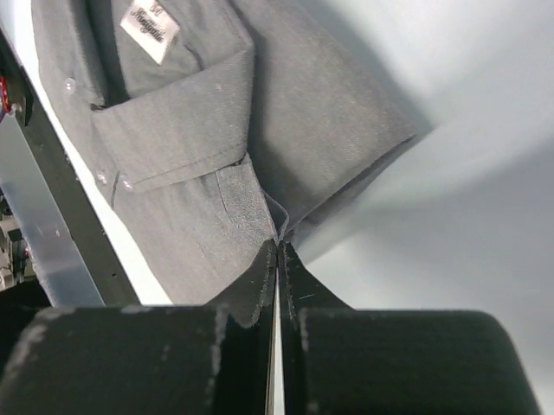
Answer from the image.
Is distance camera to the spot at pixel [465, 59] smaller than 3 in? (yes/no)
no
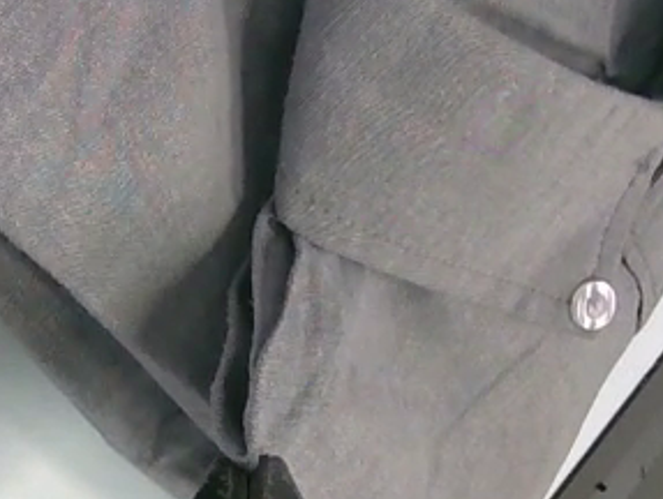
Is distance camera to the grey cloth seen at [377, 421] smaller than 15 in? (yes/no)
yes
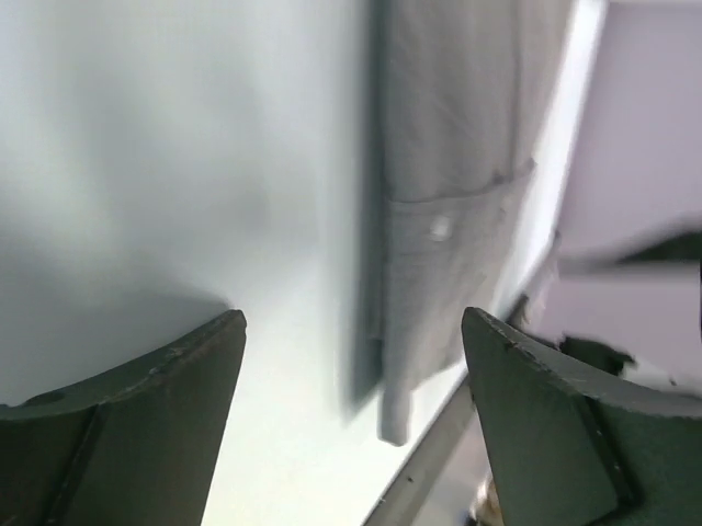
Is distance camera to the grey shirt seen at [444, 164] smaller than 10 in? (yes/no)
yes
